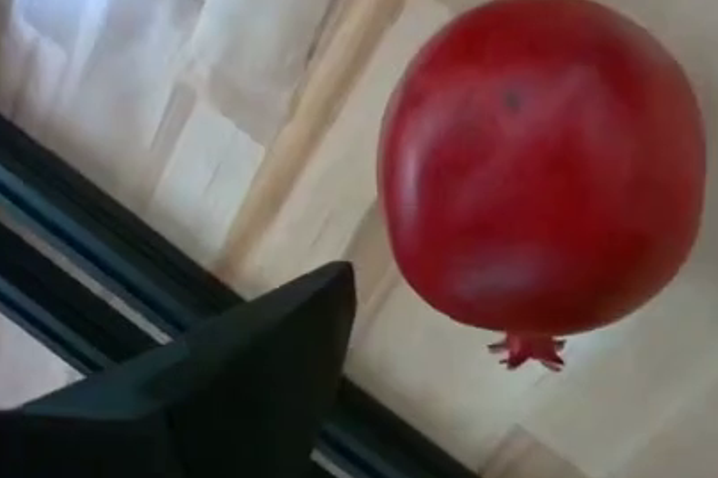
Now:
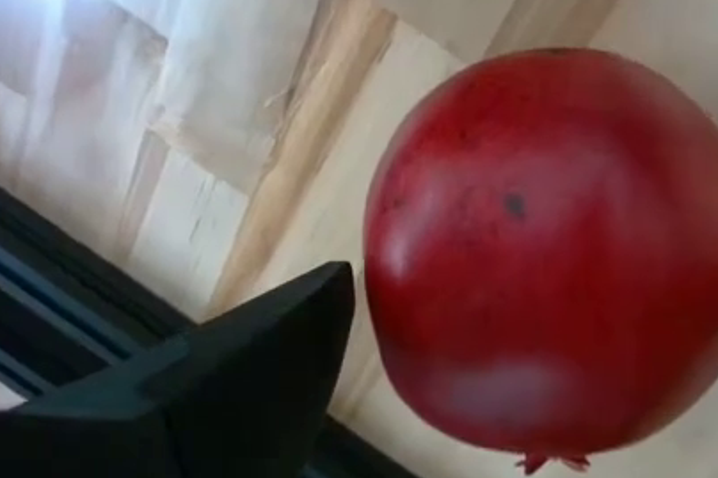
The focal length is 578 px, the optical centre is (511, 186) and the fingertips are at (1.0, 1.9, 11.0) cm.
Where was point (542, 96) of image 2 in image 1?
[536, 25]
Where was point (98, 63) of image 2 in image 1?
[137, 20]
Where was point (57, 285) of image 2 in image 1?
[82, 223]
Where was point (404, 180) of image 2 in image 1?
[420, 88]
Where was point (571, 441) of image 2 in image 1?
[547, 322]
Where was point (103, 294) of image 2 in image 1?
[121, 235]
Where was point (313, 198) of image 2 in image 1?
[325, 149]
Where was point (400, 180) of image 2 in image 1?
[417, 87]
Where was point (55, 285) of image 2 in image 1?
[80, 223]
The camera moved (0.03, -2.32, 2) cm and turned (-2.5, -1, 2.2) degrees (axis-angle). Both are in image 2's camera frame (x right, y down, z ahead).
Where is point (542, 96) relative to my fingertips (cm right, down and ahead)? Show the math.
Match in image 1: (536, 25)
Lens distortion: small
With the camera's turn undone = (536, 25) rotated by (2.5, 1, -2.2) degrees = (540, -4)
Parallax in y = -4 - 96 = -100 px
Pixels from centre = -4 - 186 = -190 px
Depth = (focal length × move down - pixels from centre × move ahead) / parallax = (578 × (-2.32) - (-190) × 2) / (-100) = (-1340.96 - (-380)) / (-100) = -960.96 / (-100) = 9.6 cm
Right of the camera = (x - centre x) × depth / focal length = (542 - 511) × 9.6 / 578 = 0.5 cm
Down from the camera = (y - centre y) × depth / focal length = (96 - 186) × 9.6 / 578 = -1.5 cm
From the fingertips = (right, down, depth) - fingertips = (0.5, -1.5, 9.6) - (1.0, 1.9, 11.0) = (-0.5, -3.4, -1.4) cm
Between the fingers? no
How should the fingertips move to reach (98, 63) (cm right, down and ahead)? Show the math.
Match in image 1: (137, 20)
Lens distortion: small
With the camera's turn undone = (137, 20) rotated by (2.5, 1, -2.2) degrees = (140, 9)
Parallax in y = 9 - 63 = -54 px
Pixels from centre = 9 - 186 = -177 px
Depth = (focal length × move down - pixels from centre × move ahead) / parallax = (578 × (-2.32) - (-177) × 2) / (-54) = (-1340.96 - (-354)) / (-54) = -986.96 / (-54) = 18.3 cm
Right of the camera ≈ -13.3 cm
Down from the camera ≈ -4.0 cm
From the fingertips = (right, down, depth) - fingertips = (-13.3, -4.0, 18.3) - (1.0, 1.9, 11.0) = (-14.3, -5.9, 7.3) cm
Between the fingers? no
